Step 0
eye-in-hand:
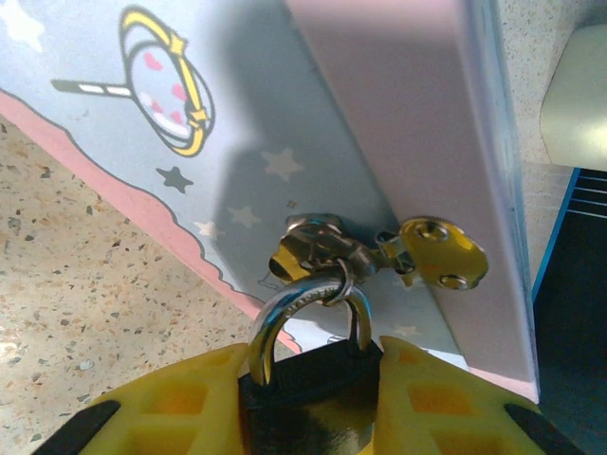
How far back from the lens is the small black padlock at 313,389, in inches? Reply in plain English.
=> I'd estimate 2.8 inches.
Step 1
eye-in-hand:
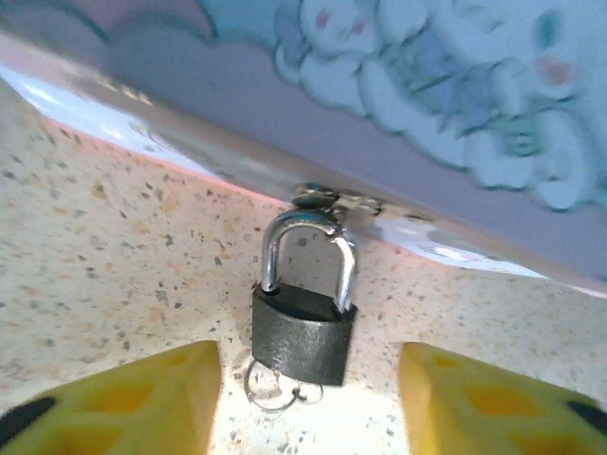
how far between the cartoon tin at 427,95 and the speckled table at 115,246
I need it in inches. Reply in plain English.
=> It comes to 3.9 inches.
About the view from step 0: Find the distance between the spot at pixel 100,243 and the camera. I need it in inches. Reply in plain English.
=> 5.1 inches from the camera.
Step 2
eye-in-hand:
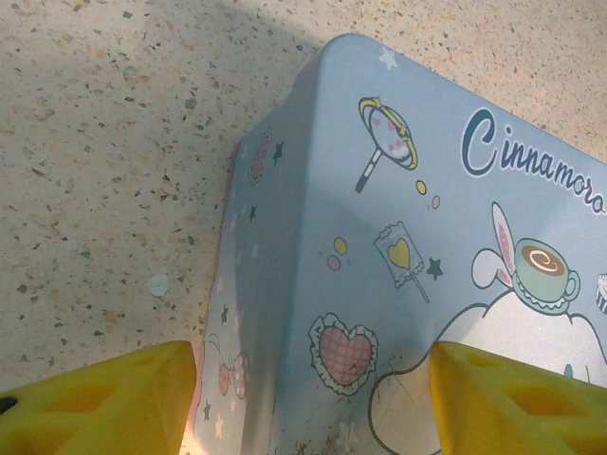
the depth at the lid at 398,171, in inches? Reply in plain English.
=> 3.9 inches.
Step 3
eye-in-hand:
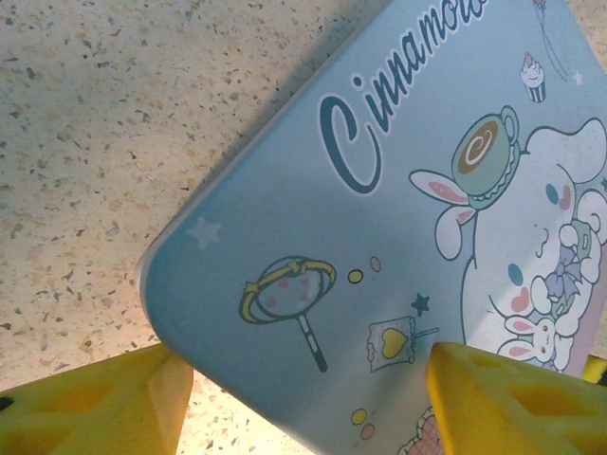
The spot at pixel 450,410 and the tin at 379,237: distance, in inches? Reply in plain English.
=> Looks like 1.7 inches.
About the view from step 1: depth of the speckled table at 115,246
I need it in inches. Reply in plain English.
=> That's 4.5 inches.
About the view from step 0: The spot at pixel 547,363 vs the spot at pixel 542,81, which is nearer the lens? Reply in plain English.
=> The closer one is the spot at pixel 542,81.
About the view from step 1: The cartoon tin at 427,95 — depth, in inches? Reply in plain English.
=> 2.5 inches, roughly.
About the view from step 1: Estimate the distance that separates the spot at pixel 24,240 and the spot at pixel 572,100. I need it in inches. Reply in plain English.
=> Looks like 5.7 inches.
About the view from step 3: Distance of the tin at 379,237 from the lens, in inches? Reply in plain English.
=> Looks like 3.8 inches.
